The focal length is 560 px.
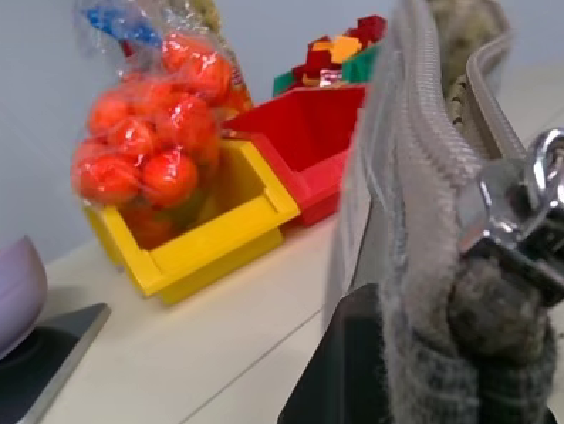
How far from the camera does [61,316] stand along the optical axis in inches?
16.75

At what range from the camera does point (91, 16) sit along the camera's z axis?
438mm

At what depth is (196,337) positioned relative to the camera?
1.100ft

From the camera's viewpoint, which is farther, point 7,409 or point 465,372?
point 7,409

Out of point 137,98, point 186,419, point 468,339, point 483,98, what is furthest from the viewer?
point 137,98

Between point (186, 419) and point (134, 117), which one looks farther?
point (134, 117)

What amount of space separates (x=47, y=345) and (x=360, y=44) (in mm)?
475

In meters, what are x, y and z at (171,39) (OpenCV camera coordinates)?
(-0.081, -0.127, 0.435)

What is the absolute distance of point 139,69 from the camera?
45.0 cm

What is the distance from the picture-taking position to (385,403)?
6.0 cm

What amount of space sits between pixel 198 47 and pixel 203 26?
42mm

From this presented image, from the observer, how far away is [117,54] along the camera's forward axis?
1.467 feet

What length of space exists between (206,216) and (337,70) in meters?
0.303

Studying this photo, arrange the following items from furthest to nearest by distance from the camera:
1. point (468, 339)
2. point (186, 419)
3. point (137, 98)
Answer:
point (137, 98)
point (186, 419)
point (468, 339)

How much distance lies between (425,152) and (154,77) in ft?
1.262

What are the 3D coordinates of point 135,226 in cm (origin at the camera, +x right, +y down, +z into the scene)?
(-10.0, 1.1, 39.9)

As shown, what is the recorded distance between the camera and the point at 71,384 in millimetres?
339

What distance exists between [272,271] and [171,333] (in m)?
0.078

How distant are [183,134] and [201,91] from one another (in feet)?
0.112

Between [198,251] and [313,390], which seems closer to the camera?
[313,390]

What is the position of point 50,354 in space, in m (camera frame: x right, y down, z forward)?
(-0.148, 0.093, 0.369)

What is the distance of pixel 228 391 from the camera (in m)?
0.271

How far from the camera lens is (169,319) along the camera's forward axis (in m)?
0.374
